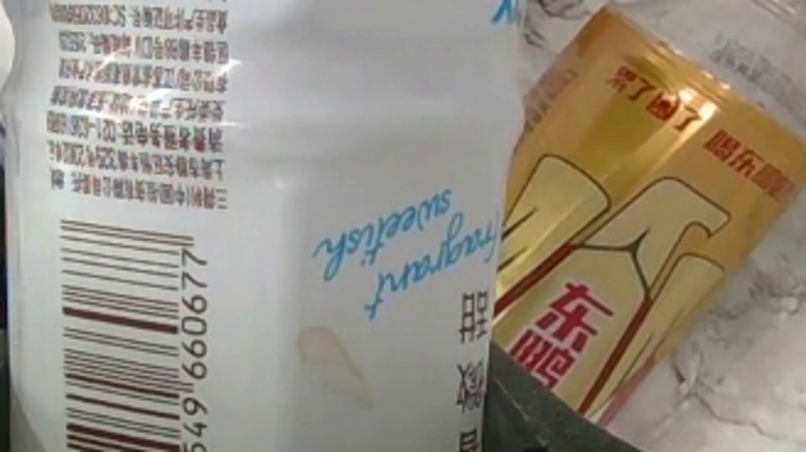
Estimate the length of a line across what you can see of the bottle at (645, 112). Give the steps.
Real size ≈ 6.2 cm
Edge pixels: (568, 49), (775, 219)
Size in the image = √((775 − 568)² + (219 − 49)²) = 268 px
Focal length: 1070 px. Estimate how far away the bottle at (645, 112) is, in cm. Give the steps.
Distance from the camera = focal length × real size / size in the image = 1070 × 6.2 / 268 = 24.8 cm
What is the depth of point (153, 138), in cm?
10.2
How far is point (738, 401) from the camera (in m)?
0.28
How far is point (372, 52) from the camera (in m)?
0.10
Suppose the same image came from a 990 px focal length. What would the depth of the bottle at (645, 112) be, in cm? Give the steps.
Distance from the camera = focal length × real size / size in the image = 990 × 6.2 / 268 = 22.9 cm
